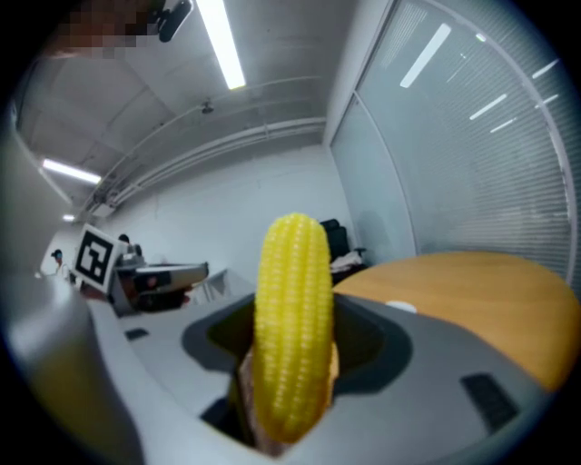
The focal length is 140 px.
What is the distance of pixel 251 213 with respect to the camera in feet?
7.622

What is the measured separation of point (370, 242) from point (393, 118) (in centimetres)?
143.6

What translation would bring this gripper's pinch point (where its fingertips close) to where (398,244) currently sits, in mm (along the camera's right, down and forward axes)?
(1058, 103, 1063)

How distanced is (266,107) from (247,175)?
136.6 cm

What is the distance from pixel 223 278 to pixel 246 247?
2.511 ft

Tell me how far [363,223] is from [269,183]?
5.490 feet

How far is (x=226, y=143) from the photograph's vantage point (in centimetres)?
186.4

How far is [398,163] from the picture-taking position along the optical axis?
35.63 inches

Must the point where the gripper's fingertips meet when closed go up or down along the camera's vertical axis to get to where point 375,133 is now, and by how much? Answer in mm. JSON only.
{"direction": "up", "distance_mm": 964}

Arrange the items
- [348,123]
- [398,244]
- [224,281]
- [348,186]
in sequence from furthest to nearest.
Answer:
[224,281]
[348,186]
[348,123]
[398,244]

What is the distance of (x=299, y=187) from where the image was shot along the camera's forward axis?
231.2 cm

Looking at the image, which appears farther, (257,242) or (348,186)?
(257,242)

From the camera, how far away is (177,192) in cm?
232.5

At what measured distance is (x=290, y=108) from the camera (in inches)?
83.04

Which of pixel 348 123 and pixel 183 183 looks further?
pixel 183 183

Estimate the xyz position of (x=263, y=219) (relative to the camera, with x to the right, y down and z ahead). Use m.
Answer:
(-0.508, -0.171, 2.320)

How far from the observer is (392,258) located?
1.298 metres

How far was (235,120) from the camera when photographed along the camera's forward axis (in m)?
2.051

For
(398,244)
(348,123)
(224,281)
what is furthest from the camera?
(224,281)

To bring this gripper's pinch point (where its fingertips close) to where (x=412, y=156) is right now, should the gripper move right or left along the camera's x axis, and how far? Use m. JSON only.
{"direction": "right", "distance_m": 0.894}

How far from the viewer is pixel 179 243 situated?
2.318m

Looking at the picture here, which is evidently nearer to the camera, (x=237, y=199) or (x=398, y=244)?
(x=398, y=244)

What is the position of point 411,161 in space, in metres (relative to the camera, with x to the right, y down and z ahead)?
(0.891, -0.512, 0.772)

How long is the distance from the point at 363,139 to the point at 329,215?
4.248 feet

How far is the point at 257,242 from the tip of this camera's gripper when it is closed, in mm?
2305

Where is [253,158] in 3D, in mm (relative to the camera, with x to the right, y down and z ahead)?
(-736, -1321, 2334)

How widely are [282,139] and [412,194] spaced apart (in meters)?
2.369
